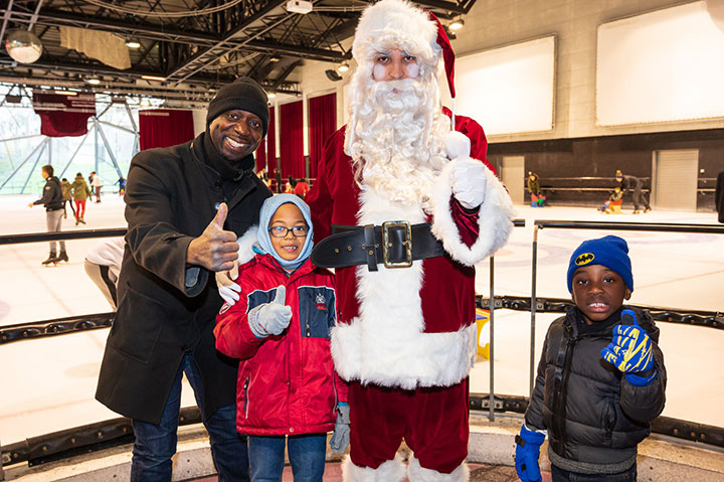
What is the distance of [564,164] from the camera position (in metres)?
15.1

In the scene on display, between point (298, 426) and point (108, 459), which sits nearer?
point (298, 426)

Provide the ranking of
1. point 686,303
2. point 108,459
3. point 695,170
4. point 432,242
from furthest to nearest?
point 695,170, point 686,303, point 108,459, point 432,242

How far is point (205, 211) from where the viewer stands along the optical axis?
5.14 ft

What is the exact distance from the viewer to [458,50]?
55.0ft

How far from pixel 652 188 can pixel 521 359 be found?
12.5 meters

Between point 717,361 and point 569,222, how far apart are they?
74.4 inches

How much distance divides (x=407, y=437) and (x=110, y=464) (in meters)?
1.35

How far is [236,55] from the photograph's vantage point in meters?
18.9

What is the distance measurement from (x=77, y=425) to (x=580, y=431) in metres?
2.36

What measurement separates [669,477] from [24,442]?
2.58 m

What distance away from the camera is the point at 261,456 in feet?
5.10

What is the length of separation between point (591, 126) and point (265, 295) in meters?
14.4

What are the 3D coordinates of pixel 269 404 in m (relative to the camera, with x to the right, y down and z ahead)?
(-0.27, 0.48, 1.52)

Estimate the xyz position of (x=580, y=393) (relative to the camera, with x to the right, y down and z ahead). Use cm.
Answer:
(61, 43, 145)

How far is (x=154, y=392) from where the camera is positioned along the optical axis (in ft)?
4.86

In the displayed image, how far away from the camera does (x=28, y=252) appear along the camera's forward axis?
23.9ft

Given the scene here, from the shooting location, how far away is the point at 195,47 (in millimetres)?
16766

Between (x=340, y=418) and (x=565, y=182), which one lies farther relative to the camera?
(x=565, y=182)

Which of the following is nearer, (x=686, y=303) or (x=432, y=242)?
(x=432, y=242)

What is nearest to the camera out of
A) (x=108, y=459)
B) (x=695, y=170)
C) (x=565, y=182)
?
(x=108, y=459)

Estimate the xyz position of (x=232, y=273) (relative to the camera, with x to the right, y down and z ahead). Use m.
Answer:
(-0.42, 0.10, 1.67)

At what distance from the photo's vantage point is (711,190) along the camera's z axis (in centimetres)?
1266
